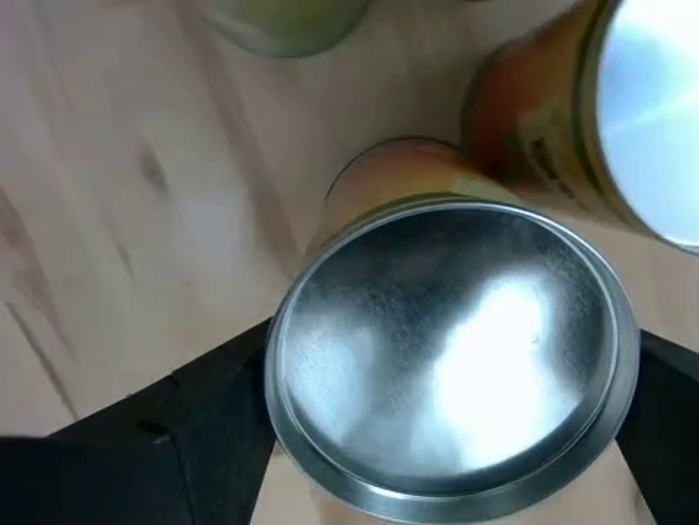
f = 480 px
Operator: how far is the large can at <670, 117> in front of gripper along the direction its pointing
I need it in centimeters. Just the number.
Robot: 0.8
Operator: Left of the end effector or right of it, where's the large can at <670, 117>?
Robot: right
